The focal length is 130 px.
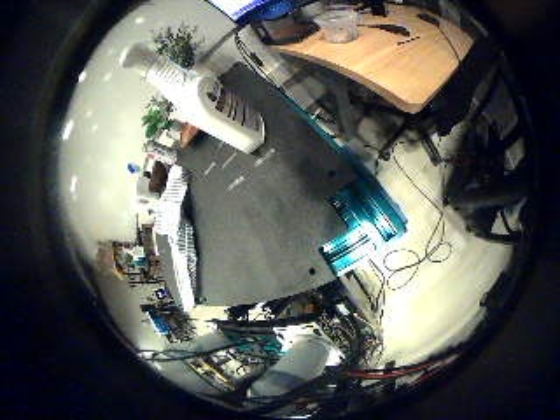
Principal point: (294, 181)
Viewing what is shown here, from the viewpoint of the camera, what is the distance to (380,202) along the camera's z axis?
0.480 ft

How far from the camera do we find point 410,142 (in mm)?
791

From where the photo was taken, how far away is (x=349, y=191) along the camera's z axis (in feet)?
0.543

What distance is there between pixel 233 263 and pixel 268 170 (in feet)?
0.620

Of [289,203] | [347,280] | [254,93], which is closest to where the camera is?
[289,203]

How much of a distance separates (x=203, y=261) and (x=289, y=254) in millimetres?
261

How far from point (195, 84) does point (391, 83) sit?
0.300m

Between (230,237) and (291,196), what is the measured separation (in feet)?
0.502

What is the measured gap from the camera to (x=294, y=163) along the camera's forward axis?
19.6 centimetres

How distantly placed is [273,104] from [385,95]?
8.63 inches

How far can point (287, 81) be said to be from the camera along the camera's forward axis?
757 mm

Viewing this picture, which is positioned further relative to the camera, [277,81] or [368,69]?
[277,81]

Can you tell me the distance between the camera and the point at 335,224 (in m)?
0.153

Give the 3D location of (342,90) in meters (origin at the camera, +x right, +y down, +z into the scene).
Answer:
(0.193, -0.392, 0.497)

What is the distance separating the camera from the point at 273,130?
23.1cm

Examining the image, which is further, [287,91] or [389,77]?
[287,91]

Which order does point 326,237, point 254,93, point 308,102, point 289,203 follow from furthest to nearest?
point 308,102, point 254,93, point 289,203, point 326,237

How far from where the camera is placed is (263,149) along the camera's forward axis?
230 mm

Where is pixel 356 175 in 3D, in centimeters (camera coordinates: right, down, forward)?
(7.2, -0.4, 15.6)

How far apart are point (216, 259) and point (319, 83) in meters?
1.202

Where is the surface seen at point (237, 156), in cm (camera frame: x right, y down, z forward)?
(-12.9, -4.7, 26.0)

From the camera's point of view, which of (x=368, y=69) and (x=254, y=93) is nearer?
(x=368, y=69)

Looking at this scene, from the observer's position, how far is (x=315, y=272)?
0.487 ft
